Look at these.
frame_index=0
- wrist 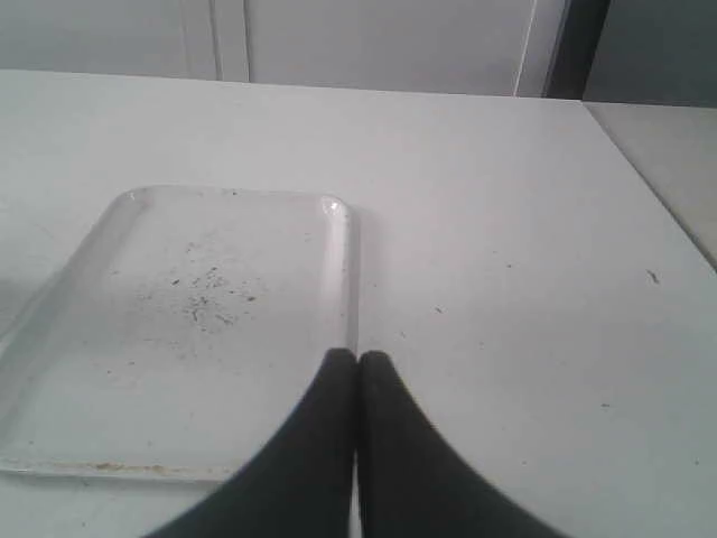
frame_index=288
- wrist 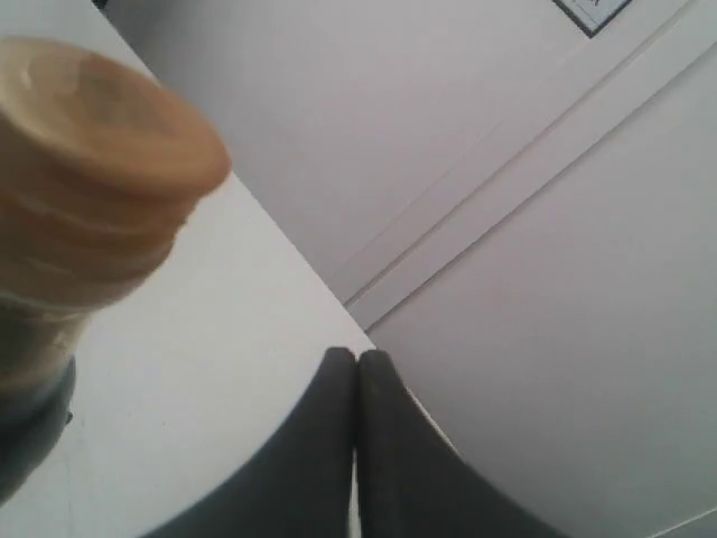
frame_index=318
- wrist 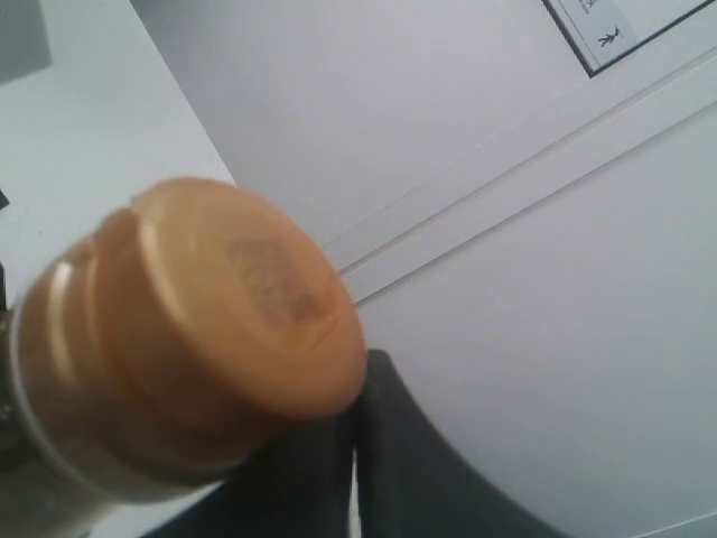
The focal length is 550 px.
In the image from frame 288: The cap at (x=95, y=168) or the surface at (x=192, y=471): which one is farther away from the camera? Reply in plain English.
The surface at (x=192, y=471) is the farther one.
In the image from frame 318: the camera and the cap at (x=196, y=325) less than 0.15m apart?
Yes
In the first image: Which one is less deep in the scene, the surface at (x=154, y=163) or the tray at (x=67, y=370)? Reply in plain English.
The tray at (x=67, y=370).
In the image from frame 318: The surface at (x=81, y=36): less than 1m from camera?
Yes
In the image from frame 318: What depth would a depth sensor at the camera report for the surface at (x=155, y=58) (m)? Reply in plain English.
That's 0.581m.
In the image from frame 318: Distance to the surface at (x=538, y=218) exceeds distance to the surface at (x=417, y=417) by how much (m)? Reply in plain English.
By about 0.813m.
